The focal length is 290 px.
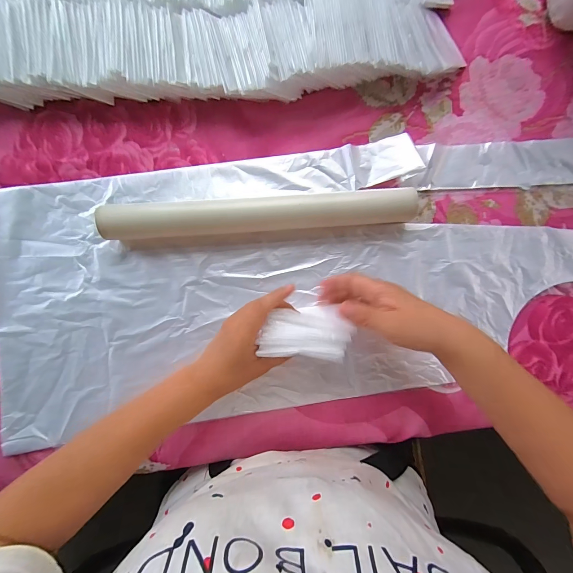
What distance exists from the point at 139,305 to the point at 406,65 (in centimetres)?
41.9

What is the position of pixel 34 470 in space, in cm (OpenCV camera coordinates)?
(-20.4, 14.9, 23.9)

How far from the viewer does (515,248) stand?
367 mm

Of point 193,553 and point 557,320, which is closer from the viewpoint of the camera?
point 193,553

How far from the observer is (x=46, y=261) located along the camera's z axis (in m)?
0.350

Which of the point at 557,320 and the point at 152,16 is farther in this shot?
the point at 557,320

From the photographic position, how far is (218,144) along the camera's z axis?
367mm

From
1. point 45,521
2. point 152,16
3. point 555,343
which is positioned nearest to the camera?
point 45,521

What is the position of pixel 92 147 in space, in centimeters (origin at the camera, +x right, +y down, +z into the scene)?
(-23.7, -17.0, 36.1)

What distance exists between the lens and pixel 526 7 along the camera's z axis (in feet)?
1.236

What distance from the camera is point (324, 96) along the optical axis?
1.222 feet

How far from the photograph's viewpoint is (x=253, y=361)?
293mm

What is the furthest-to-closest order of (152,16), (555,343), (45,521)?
(555,343)
(152,16)
(45,521)

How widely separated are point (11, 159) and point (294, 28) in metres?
0.364

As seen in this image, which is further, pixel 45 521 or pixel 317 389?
pixel 317 389

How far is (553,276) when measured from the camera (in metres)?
0.366

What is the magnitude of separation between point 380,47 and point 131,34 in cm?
27.9

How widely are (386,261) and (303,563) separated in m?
0.297

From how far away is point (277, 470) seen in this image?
0.891 feet

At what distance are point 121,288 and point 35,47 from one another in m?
0.278

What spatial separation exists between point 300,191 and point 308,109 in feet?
0.341

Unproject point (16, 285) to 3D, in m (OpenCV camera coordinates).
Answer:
(-0.318, -0.001, 0.348)

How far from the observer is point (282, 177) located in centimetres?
36.7
